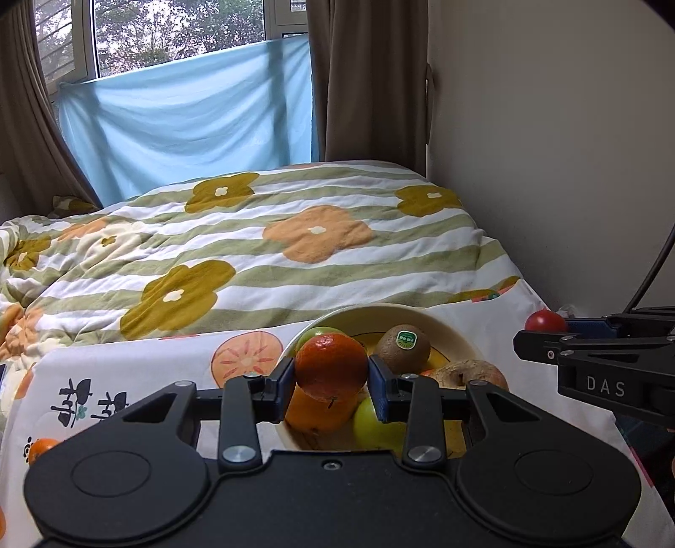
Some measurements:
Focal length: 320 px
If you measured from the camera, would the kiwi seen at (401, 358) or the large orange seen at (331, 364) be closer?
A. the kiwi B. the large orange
B.
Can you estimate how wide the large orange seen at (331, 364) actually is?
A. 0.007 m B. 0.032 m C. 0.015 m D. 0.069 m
B.
